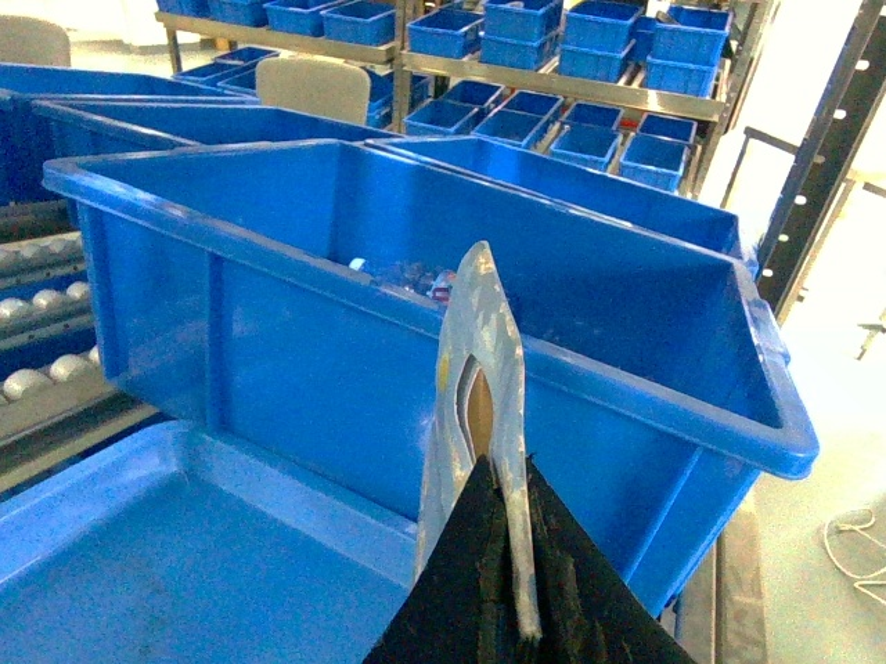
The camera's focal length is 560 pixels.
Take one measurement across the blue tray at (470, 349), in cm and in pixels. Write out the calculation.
Actual span ≈ 44.2 cm
Opposite edges: (47, 185), (796, 477)
Span in the image = √((796 - 47)² + (477 - 185)²) = 804 px
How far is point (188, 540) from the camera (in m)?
0.339
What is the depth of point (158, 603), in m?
0.300
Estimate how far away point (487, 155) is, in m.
0.901
